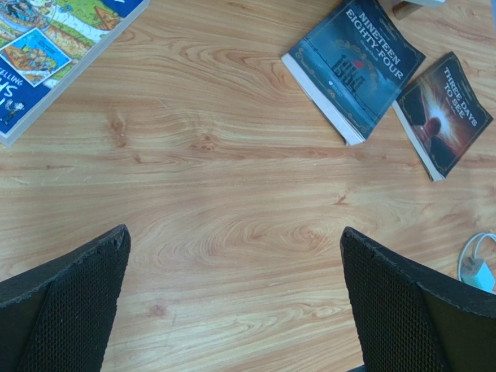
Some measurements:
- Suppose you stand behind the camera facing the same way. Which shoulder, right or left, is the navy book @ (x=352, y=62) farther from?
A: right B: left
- B
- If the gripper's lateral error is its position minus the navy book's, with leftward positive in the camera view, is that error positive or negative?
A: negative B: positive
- B
